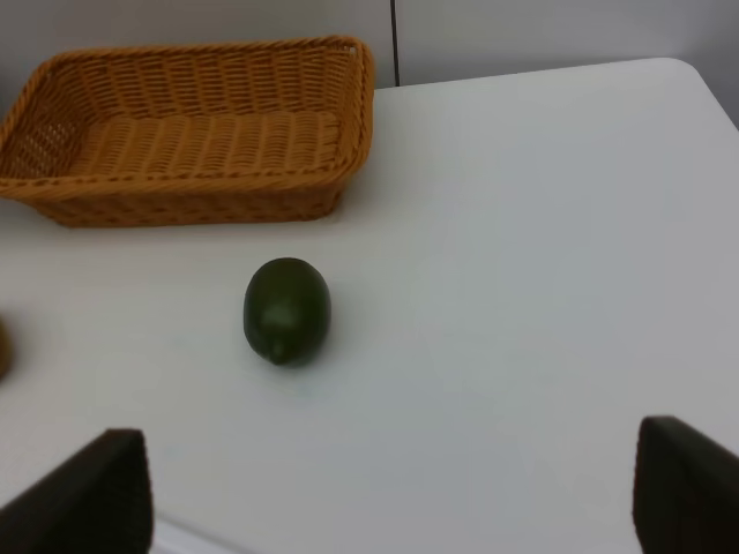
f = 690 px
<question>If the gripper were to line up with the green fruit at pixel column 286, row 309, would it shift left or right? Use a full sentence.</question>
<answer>With respect to the fingers, the green fruit at pixel column 286, row 309 is located on the left.</answer>
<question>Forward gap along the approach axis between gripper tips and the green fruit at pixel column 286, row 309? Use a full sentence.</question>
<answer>Along the gripper's pointing direction, the green fruit at pixel column 286, row 309 lies ahead of the fingertips by 27.9 cm.</answer>
